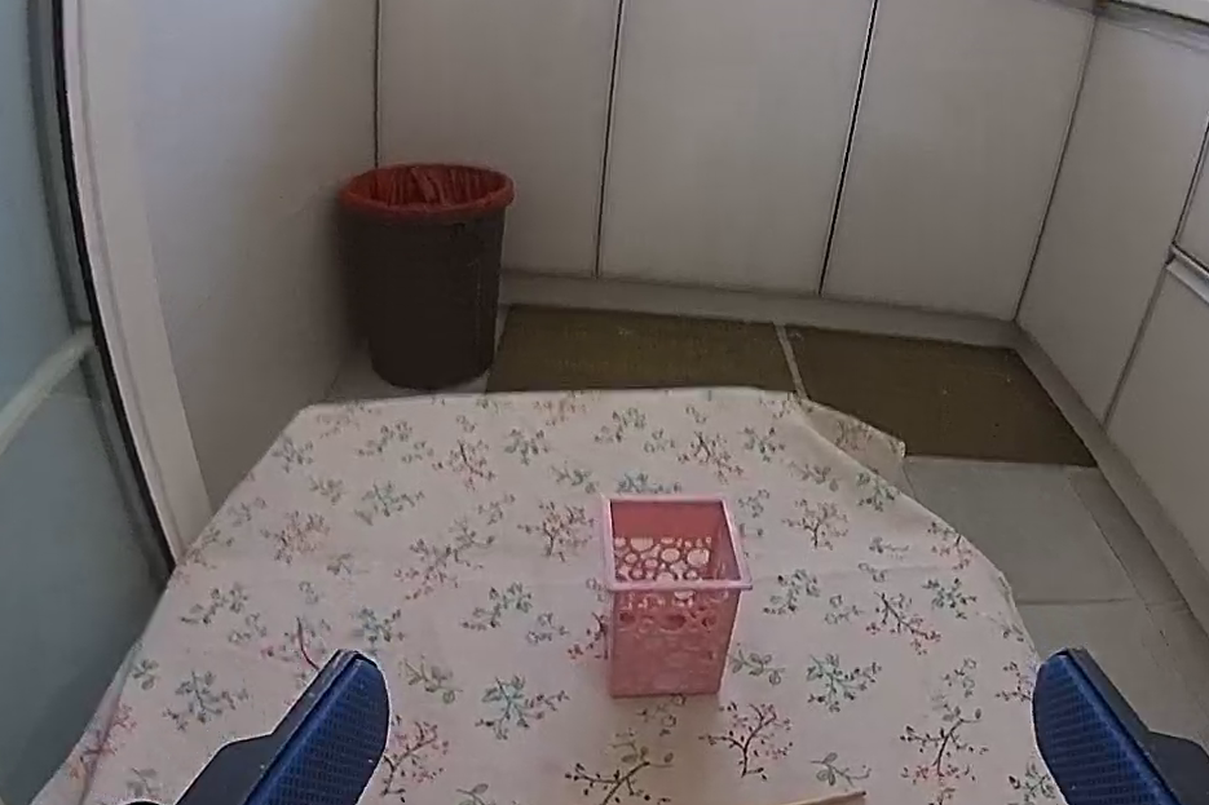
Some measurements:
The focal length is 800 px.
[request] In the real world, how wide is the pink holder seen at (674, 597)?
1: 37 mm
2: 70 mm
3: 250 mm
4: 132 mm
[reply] 2
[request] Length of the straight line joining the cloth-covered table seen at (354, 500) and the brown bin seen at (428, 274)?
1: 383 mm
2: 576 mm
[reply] 2
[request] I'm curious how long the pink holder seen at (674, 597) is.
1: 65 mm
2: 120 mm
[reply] 2
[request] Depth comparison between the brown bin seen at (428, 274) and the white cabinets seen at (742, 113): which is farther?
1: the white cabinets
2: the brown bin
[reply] 1
